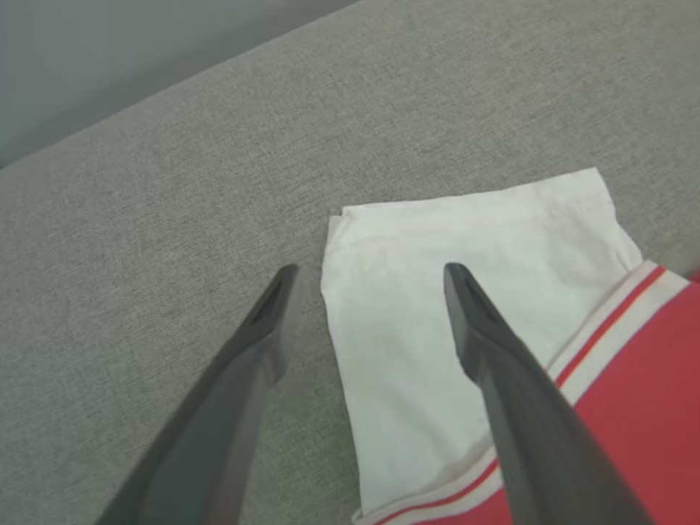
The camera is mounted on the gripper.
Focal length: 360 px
Along the camera's viewing axis, the surface at [240, 152] is 17 cm out.
The surface at [68, 260] is at a depth of 16 cm.
The distance from the camera to the surface at [28, 329] comes out to 16 cm.
The estimated distance from the surface at [240, 152] to the surface at [68, 260] is 9 cm.
Taking depth into account, the surface at [367, 41] and the surface at [28, 329] are 21 cm apart.
Measured point to point, the surface at [512, 171] and the surface at [25, 220] are 23 cm apart.
From where the picture was taken, the surface at [512, 171] is about 16 cm away.
From the viewpoint of this photo, the surface at [413, 209] is 16 cm away.
